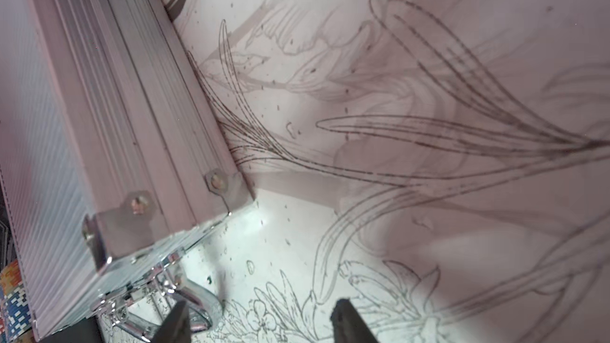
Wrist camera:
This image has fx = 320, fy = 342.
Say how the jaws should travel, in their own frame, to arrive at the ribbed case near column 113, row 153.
It's 6cm to the left, 3cm up and 4cm forward in the gripper's frame.
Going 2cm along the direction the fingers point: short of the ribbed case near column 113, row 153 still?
Yep.
